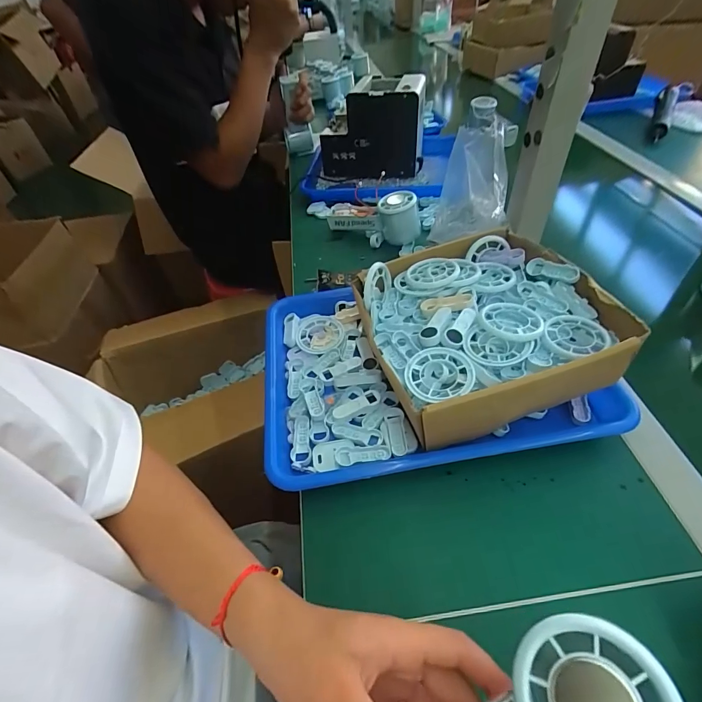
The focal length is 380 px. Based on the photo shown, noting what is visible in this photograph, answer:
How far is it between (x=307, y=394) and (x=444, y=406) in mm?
154

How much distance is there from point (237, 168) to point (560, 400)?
804 mm

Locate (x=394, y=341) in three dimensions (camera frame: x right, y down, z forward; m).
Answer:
(0.041, -0.009, 0.362)

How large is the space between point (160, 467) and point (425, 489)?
0.225 meters

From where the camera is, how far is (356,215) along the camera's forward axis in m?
0.599

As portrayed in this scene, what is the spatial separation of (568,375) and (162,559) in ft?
1.069

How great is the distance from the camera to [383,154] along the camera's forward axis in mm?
699

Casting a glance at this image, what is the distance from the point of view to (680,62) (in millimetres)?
894

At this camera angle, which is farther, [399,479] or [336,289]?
[336,289]

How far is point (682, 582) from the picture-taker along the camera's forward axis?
27.4cm

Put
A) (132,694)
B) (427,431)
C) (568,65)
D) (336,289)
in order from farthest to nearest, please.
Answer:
(336,289)
(568,65)
(427,431)
(132,694)

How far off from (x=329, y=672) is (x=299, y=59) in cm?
169.6

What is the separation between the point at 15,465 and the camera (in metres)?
0.200

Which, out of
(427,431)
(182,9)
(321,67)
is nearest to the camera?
(427,431)

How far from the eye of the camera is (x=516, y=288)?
1.264 ft

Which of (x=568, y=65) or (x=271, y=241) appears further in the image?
(x=271, y=241)

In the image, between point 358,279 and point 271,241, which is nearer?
point 358,279

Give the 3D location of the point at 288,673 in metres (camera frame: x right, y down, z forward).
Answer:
(-0.031, 0.162, 0.192)

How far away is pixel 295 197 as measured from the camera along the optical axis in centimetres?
71.2

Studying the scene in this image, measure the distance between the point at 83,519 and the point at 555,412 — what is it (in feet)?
1.249

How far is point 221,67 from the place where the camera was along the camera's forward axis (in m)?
0.792

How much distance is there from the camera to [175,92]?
67.6 centimetres

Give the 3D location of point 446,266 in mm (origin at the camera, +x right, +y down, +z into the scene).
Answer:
(102, -90, 409)
